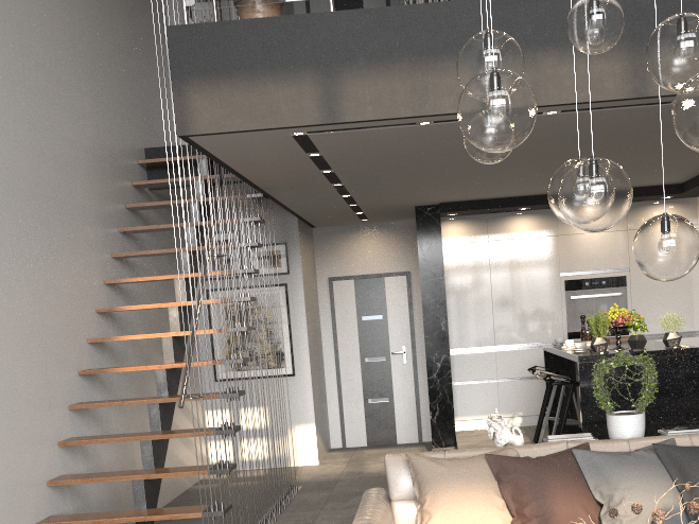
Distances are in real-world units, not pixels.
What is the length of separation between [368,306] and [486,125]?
8416 mm

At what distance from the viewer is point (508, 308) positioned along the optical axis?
993cm

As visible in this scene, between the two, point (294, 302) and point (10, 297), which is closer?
point (10, 297)

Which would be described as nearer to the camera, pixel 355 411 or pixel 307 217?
pixel 307 217

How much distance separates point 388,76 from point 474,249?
190 inches

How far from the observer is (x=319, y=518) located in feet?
23.5

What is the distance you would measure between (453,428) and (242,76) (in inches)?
206

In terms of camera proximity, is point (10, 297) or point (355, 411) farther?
point (355, 411)

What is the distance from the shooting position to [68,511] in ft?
20.3

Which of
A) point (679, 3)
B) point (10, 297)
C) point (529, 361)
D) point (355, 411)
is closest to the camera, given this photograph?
point (679, 3)

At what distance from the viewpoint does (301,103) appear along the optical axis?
5.41 metres

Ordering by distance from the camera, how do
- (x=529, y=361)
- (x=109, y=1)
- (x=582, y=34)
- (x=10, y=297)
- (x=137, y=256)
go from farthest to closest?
(x=529, y=361) → (x=109, y=1) → (x=137, y=256) → (x=10, y=297) → (x=582, y=34)

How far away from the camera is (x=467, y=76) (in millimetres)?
3064

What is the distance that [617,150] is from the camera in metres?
7.01

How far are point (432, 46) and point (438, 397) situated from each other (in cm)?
499

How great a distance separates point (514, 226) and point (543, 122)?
425cm

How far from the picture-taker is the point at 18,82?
635 cm

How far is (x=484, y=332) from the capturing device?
9937 millimetres

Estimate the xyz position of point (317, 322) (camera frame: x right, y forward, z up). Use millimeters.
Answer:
(-371, 10923, -716)

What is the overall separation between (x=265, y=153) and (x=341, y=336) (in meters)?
5.21

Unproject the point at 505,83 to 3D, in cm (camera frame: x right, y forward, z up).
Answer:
(45, 274, 50)

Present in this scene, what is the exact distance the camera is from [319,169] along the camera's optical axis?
701 centimetres

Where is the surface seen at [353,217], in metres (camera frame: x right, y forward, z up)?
(0.05, 10.47, 0.47)
